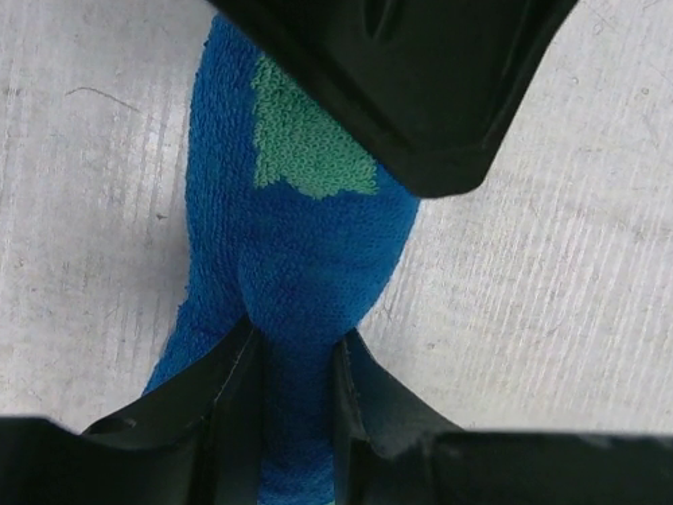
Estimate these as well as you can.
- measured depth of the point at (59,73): 14.8 cm
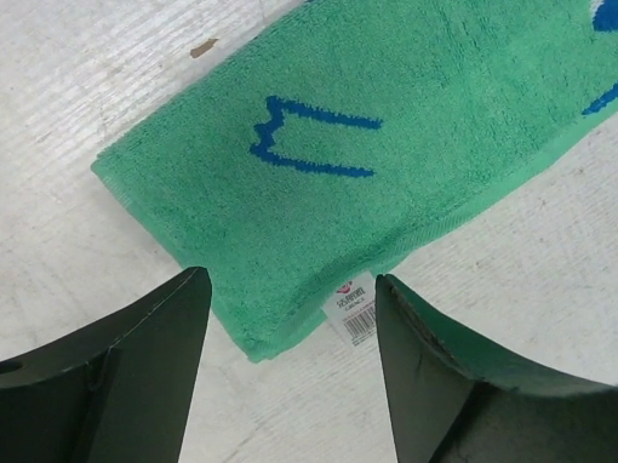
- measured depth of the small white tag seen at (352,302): 24.3 cm
